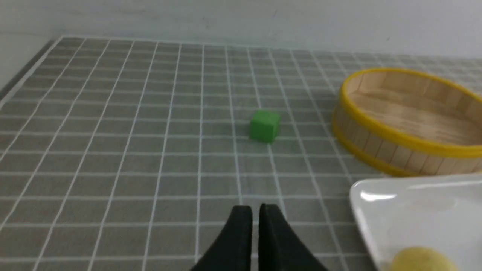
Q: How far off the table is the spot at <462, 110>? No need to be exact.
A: ~45 millimetres
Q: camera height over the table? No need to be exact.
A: ~297 millimetres
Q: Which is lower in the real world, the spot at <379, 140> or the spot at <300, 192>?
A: the spot at <300, 192>
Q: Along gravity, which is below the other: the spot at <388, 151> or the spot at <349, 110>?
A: the spot at <388, 151>
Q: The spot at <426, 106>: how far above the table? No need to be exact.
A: ~29 millimetres
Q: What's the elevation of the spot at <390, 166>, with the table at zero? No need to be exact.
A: ~16 millimetres
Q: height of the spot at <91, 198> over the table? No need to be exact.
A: ~0 millimetres
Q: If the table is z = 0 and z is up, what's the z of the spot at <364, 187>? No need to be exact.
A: ~24 millimetres
